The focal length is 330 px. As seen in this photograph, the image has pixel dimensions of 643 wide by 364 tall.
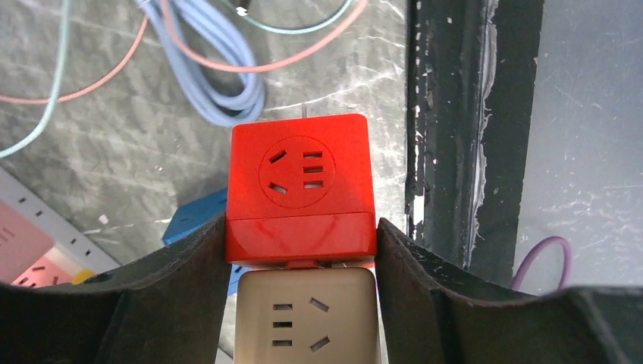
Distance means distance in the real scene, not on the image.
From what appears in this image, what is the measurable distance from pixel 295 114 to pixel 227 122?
0.054 m

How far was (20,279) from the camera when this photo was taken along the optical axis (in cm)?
20.0

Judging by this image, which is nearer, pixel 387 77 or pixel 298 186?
pixel 298 186

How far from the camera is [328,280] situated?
12.5 centimetres

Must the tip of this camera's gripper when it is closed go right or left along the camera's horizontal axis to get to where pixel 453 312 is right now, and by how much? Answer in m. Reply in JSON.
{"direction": "right", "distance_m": 0.031}

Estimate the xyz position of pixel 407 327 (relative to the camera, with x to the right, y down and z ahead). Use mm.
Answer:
(24, 40, 90)

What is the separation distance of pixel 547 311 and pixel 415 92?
26.2cm

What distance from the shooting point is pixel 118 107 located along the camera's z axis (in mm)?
234

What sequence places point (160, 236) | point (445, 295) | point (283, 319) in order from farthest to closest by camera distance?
point (160, 236)
point (283, 319)
point (445, 295)

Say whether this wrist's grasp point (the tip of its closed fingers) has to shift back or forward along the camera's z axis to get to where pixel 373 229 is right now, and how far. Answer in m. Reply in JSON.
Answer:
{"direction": "back", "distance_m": 0.024}

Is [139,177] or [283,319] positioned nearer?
[283,319]

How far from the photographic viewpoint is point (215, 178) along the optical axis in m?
0.265

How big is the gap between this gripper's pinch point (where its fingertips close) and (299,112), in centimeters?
13.7

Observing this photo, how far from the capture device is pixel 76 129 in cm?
23.3

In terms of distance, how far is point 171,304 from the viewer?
0.264 ft

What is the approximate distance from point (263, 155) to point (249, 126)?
0.015 metres

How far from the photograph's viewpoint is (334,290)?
4.87 inches

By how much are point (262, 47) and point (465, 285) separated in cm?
22.3

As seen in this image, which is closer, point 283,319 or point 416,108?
point 283,319

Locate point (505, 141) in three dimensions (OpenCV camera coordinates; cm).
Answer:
(17.4, -4.0, 30.7)

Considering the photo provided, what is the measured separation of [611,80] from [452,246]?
0.725 feet

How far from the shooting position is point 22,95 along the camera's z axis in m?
0.220

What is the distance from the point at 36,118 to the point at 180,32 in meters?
0.118

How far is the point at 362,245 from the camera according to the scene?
0.122 metres

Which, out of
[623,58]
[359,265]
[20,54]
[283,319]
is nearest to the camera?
[283,319]

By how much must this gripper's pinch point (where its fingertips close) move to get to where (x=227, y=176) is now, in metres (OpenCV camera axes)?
(-0.070, -0.024, 0.117)

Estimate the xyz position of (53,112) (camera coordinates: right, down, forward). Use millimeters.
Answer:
(-187, -50, 227)
